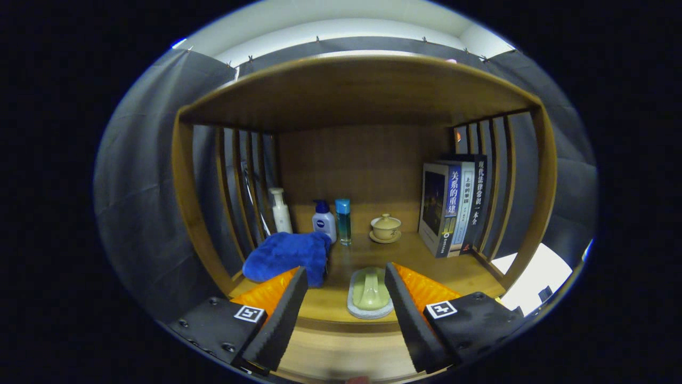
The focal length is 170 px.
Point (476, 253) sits 29.5 centimeters from the camera.
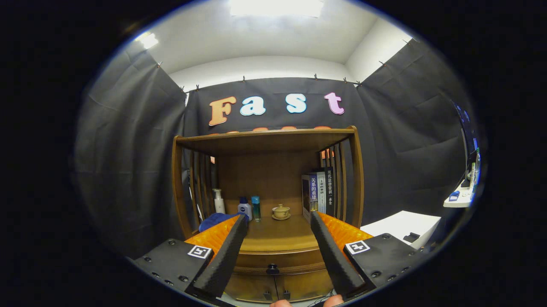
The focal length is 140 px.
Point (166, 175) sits 78.3 centimeters from the camera.
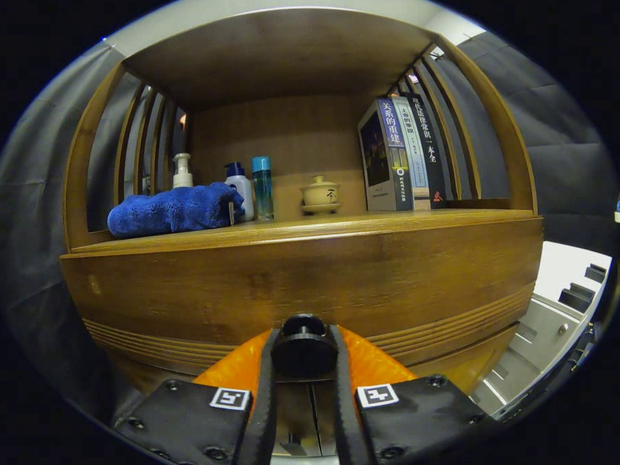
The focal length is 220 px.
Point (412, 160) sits 32.3 centimeters from the camera.
